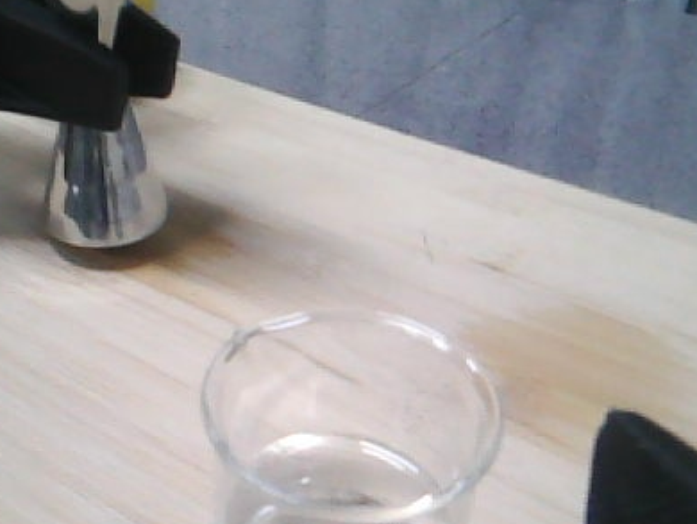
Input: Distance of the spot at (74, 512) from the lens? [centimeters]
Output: 18.8 cm
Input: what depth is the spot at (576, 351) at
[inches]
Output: 10.0 in
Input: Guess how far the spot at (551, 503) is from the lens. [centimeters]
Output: 20.5 cm
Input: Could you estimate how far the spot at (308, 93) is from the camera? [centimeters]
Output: 44.1 cm
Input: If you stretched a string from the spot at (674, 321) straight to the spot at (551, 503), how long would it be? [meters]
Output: 0.092 m
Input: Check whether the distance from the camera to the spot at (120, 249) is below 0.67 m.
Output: Yes
